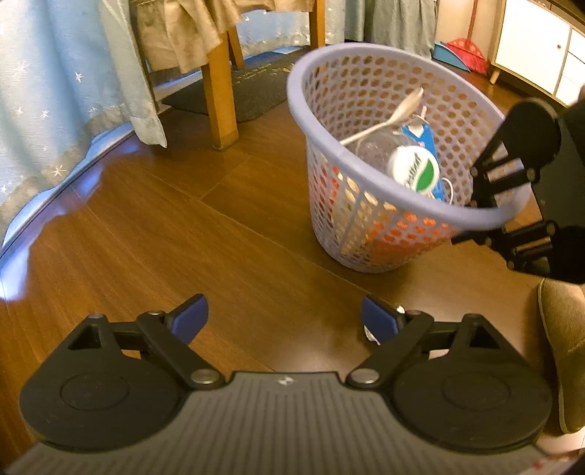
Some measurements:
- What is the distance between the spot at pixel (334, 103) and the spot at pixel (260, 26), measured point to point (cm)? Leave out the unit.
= 82.1
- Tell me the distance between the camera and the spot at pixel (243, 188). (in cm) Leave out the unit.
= 45.0
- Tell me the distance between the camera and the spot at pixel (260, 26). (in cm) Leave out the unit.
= 79.1
